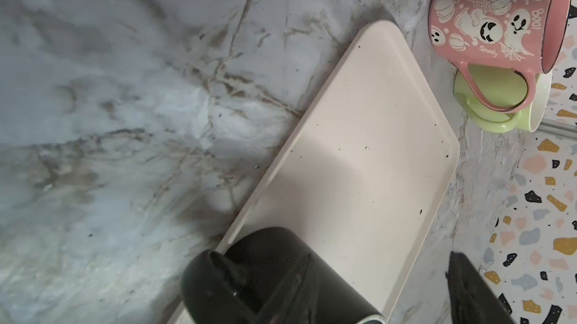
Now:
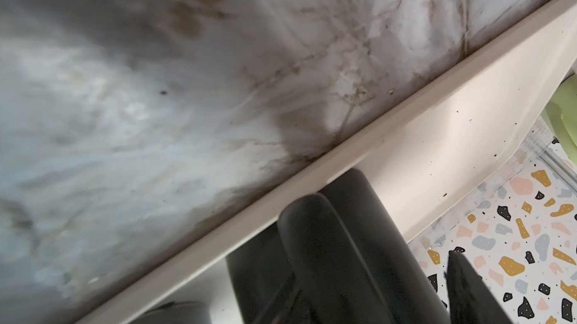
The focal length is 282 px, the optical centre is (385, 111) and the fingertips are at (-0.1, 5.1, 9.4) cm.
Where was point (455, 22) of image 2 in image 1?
[269, 108]
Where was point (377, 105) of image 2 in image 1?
[254, 178]
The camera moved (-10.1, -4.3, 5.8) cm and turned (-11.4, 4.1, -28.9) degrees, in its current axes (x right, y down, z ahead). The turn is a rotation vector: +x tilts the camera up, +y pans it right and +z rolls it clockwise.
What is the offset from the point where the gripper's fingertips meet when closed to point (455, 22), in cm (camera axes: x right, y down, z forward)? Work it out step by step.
In image 1: (269, 108)
Lens distortion: small
Corrected for the turn = (269, 108) rotated by (11.4, -4.1, 28.9) degrees = (272, -14)
Disparity in x = 272 − 455 = -183 px
Pixels from centre = 272 − 385 = -113 px
Depth = (focal length × move right − pixels from centre × move ahead) / disparity = (282 × (-10.1) − (-113) × 5.8) / (-183) = (-2848.2 − (-655.4)) / (-183) = -2192.8 / (-183) = 12.0 cm
Right of the camera ≈ 3.0 cm
Down from the camera ≈ -3.6 cm
Offset = (right, down, depth) − fingertips = (3.0, -3.6, 12.0) − (-0.1, 5.1, 9.4) = (3.1, -8.7, 2.6) cm
Would the fingertips close on that exact spot? no
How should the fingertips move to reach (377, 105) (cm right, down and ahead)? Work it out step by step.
In image 1: (254, 178)
Lens distortion: small
Corrected for the turn = (254, 178) rotated by (11.4, -4.1, 28.9) degrees = (227, 46)
Disparity in x = 227 − 377 = -150 px
Pixels from centre = 227 − 385 = -158 px
Depth = (focal length × move right − pixels from centre × move ahead) / disparity = (282 × (-10.1) − (-158) × 5.8) / (-150) = (-2848.2 − (-916.4)) / (-150) = -1931.8 / (-150) = 12.9 cm
Right of the camera = (x − centre x) × depth / focal length = (377 − 385) × 12.9 / 282 = -0.4 cm
Down from the camera = (y − centre y) × depth / focal length = (105 − 111) × 12.9 / 282 = -0.3 cm
Offset = (right, down, depth) − fingertips = (-0.4, -0.3, 12.9) − (-0.1, 5.1, 9.4) = (-0.3, -5.4, 3.5) cm
Would the fingertips close on that exact spot? no
